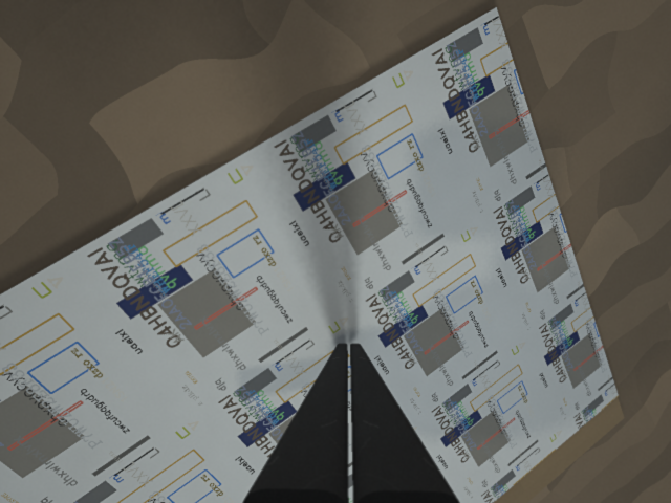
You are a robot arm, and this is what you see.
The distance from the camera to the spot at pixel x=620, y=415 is 18.7 centimetres.
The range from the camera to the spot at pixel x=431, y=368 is 14.1 centimetres.
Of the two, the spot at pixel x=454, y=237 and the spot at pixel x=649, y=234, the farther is the spot at pixel x=649, y=234.
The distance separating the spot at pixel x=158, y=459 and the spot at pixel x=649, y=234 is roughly 24.7 centimetres.
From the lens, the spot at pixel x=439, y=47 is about 11.4 centimetres away.
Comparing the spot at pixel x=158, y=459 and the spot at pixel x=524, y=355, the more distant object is the spot at pixel x=524, y=355.
